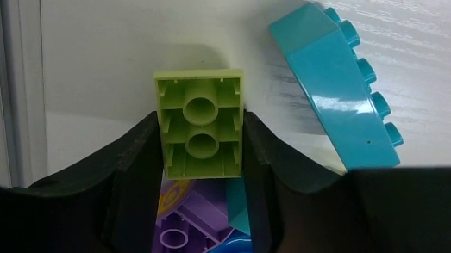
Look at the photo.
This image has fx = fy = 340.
<question>If you crop this photo from the bottom edge upward, is the lime-green lego brick at x=201, y=106 the last of the two to be cut away, compared with the cyan lego at x=316, y=41?</question>
<answer>no</answer>
<question>Which way should the camera pan to bring the cyan lego at x=316, y=41 to the centre of the view, left or right?</question>
<answer>right</answer>
<question>If this photo were rotated a quarter turn counterclockwise, would the cyan lego at x=316, y=41 end up below or above the lime-green lego brick at x=201, y=106?</question>
<answer>above</answer>
